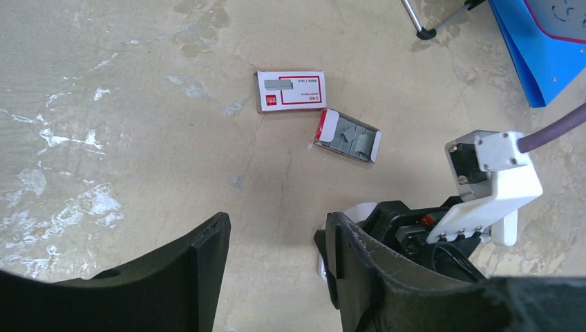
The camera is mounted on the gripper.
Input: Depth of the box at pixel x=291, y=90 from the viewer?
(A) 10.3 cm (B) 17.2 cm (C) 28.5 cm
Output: (C)
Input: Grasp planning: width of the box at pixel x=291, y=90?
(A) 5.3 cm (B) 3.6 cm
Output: (B)
